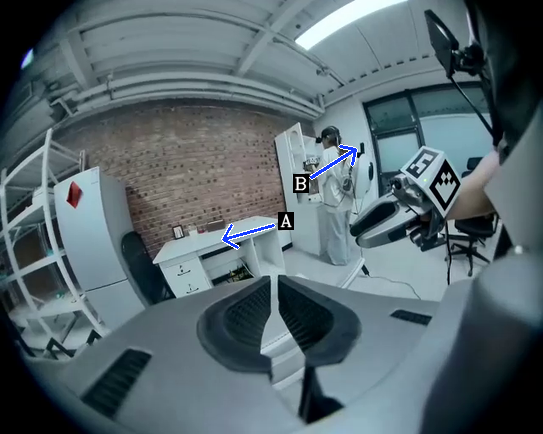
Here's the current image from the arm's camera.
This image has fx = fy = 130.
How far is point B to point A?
8.5ft
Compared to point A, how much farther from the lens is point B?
3.2ft
